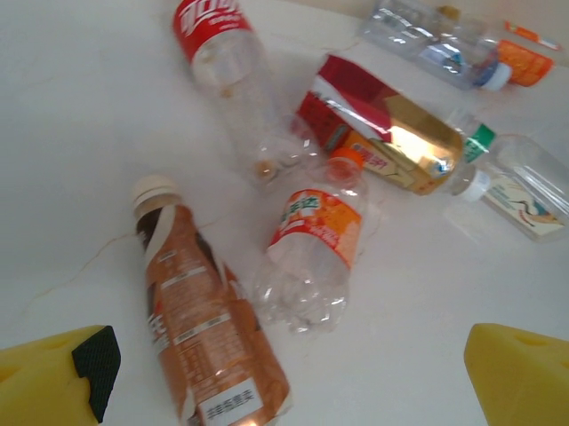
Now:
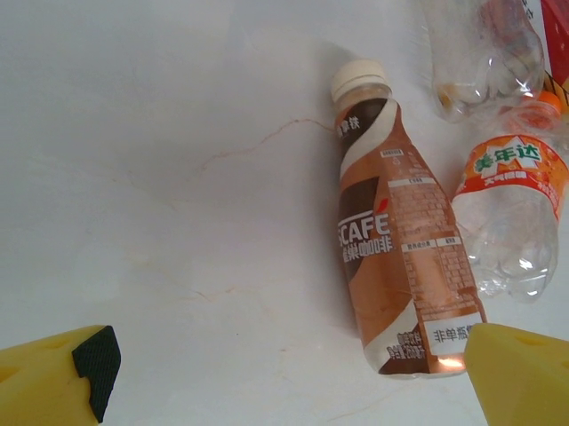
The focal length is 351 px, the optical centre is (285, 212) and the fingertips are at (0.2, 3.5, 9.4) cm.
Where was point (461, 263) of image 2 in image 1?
[227, 338]
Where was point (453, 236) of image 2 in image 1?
[219, 315]
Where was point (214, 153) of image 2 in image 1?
[32, 296]
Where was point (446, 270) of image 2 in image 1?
[211, 350]
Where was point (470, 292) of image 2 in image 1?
[238, 362]
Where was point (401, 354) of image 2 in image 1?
out of view
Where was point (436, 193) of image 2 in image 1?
[200, 281]
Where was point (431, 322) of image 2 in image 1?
[204, 402]
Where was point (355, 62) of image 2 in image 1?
[141, 181]
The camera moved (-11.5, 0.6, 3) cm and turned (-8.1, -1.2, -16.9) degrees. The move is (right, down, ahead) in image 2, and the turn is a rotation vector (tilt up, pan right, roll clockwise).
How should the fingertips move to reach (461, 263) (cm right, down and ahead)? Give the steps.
Match in image 1: (227, 338)
Lens distortion: small
Corrected for the turn = (227, 338) rotated by (8.1, 1.2, 16.9) degrees = (211, 265)
Parallax in x = 211 - 461 = -250 px
Pixels from centre = 211 - 285 = -74 px
Depth = (focal length * move right - pixels from centre * move ahead) / parallax = (351 * (-11.5) - (-74) * 3) / (-250) = (-4036.5 - (-222)) / (-250) = -3814.5 / (-250) = 15.3 cm
Right of the camera = (x - centre x) * depth / focal length = (461 - 285) * 15.3 / 351 = 7.7 cm
Down from the camera = (y - centre y) * depth / focal length = (263 - 212) * 15.3 / 351 = 2.2 cm
Offset = (right, down, depth) - fingertips = (7.7, 2.2, 15.3) - (0.2, 3.5, 9.4) = (7.5, -1.3, 5.9) cm
Between the fingers? no
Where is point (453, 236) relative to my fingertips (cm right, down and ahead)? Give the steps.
Match in image 1: (219, 315)
Lens distortion: small
Corrected for the turn = (219, 315) rotated by (8.1, 1.2, 16.9) degrees = (209, 242)
Parallax in x = 209 - 453 = -244 px
Pixels from centre = 209 - 285 = -76 px
Depth = (focal length * move right - pixels from centre * move ahead) / parallax = (351 * (-11.5) - (-76) * 3) / (-244) = (-4036.5 - (-228)) / (-244) = -3808.5 / (-244) = 15.6 cm
Right of the camera = (x - centre x) * depth / focal length = (453 - 285) * 15.6 / 351 = 7.5 cm
Down from the camera = (y - centre y) * depth / focal length = (236 - 212) * 15.6 / 351 = 1.1 cm
Offset = (right, down, depth) - fingertips = (7.5, 1.1, 15.6) - (0.2, 3.5, 9.4) = (7.3, -2.4, 6.2) cm
Between the fingers? no
